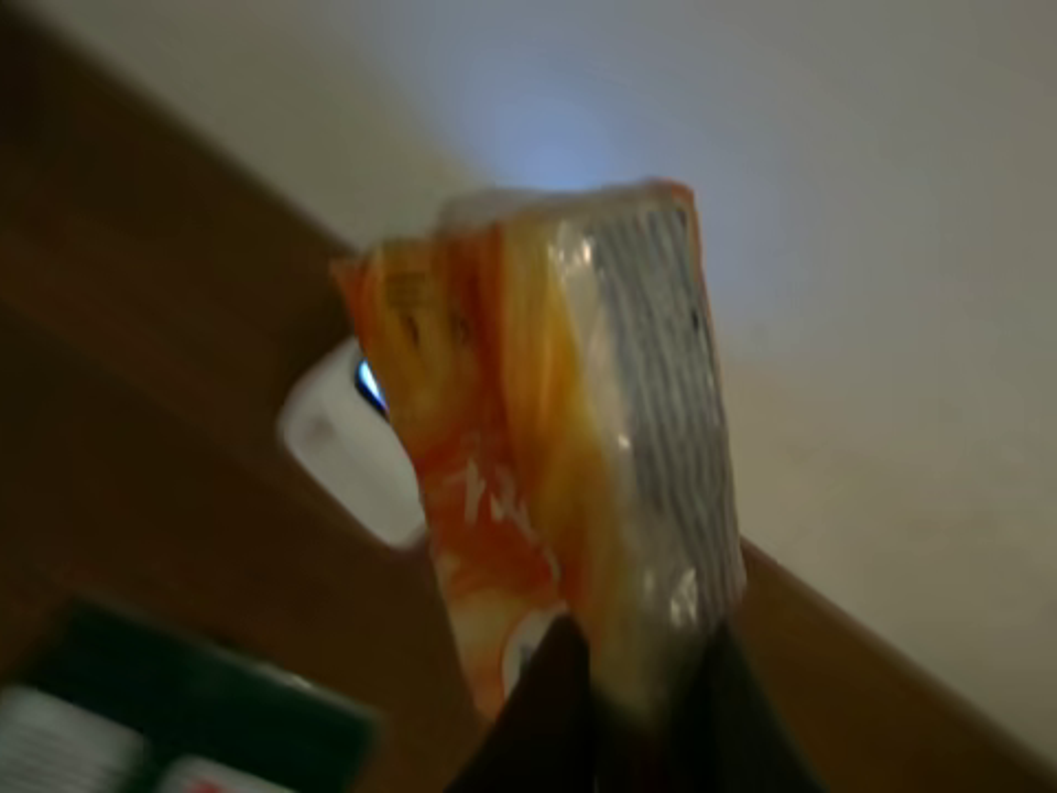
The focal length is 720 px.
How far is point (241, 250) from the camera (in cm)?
42.8
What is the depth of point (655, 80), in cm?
38.3
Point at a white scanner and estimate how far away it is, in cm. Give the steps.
Location: (346, 448)
Opposite edges: (309, 371), (396, 546)
Size in the image = sqrt((396 - 309)^2 + (546 - 371)^2) = 195 px
Real size: about 11.5 cm
Distance from the camera = focal length * real size / size in the image = 720 * 11.5 / 195 = 42.5 cm
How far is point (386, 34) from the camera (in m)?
0.401
